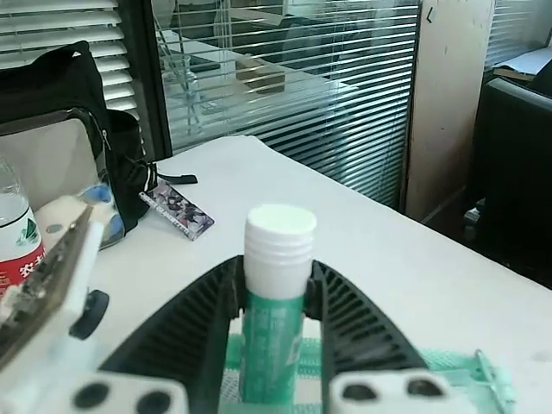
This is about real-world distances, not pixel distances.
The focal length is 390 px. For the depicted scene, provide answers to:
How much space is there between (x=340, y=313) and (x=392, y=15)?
119.6 cm

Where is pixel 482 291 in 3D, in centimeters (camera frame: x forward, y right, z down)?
(44.0, 22.4, 9.6)

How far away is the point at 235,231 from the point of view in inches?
20.43

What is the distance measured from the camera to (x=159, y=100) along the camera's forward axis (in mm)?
681

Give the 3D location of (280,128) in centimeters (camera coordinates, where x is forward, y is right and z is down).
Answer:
(97.7, -0.7, -19.7)

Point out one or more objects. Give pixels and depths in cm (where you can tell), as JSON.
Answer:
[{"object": "glue stick", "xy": [272, 320], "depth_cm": 12.6}, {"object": "green pouch", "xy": [451, 369]}]

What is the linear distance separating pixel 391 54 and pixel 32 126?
1050 millimetres

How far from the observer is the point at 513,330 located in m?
0.399

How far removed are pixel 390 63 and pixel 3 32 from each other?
0.998 metres

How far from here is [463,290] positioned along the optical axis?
0.442m

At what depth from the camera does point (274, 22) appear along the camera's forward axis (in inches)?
33.07

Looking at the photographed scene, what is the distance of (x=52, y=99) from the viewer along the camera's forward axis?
412 millimetres

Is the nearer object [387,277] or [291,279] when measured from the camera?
[291,279]

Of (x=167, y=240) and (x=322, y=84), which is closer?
(x=167, y=240)

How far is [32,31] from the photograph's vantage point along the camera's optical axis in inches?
21.81

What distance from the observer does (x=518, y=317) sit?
0.411 meters

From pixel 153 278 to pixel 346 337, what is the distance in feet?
1.284

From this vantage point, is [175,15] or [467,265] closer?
[467,265]
